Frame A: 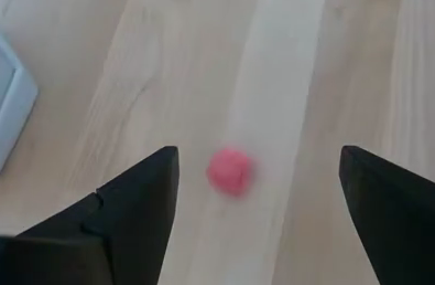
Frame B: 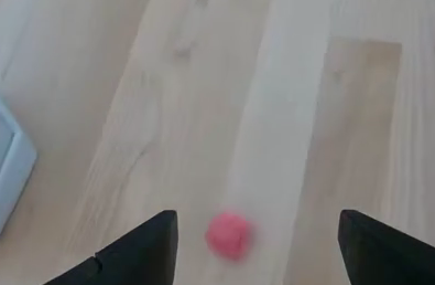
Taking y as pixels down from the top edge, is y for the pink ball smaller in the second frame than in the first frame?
No.
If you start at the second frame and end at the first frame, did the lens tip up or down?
Down.
